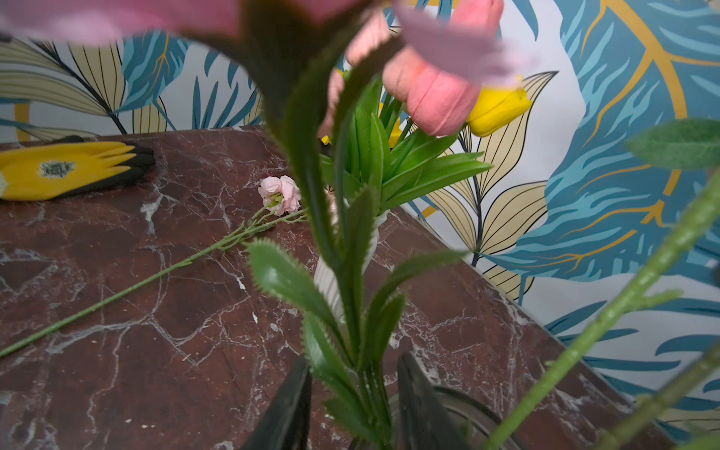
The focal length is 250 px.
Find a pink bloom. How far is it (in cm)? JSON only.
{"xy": [278, 191], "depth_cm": 46.3}
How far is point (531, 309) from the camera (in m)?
0.523
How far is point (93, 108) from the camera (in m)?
0.510
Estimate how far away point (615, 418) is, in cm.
39.2
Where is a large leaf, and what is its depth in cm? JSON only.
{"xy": [153, 53], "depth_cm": 52.1}
